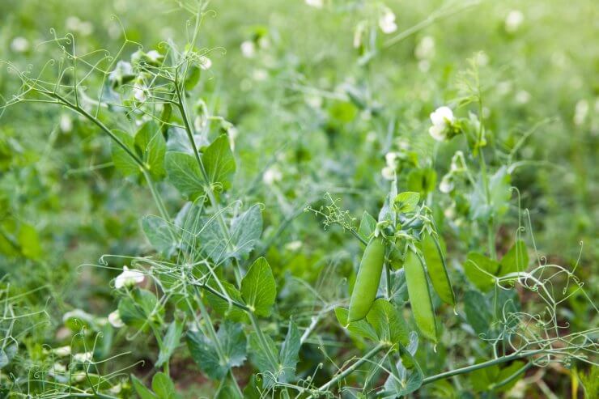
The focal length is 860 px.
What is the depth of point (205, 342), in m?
0.754
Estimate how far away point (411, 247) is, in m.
0.635
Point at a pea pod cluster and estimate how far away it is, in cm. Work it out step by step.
Position in the image: (422, 283)
Opposite edges: (426, 234), (429, 338)
Span in pixels = √((429 − 426)² + (338 − 234)²) = 104 px
Actual span ≈ 7.9 cm
Depth = focal length × actual span ÷ span in pixels = 860 × 7.9 ÷ 104 = 65.3 cm
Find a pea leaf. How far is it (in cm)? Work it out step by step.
Position in the image: (290, 353)
Opposite edges: (286, 381), (292, 320)
Span in pixels = √((292 − 286)² + (381 − 320)²) = 61 px
Actual span ≈ 5.1 cm
Depth = focal length × actual span ÷ span in pixels = 860 × 5.1 ÷ 61 = 71.9 cm
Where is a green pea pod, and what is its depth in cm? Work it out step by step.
Position in the image: (420, 295)
Opposite edges: (409, 249), (434, 341)
Span in pixels = √((434 − 409)² + (341 − 249)²) = 95 px
Actual span ≈ 7.1 cm
Depth = focal length × actual span ÷ span in pixels = 860 × 7.1 ÷ 95 = 64.3 cm
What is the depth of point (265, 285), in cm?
69.3
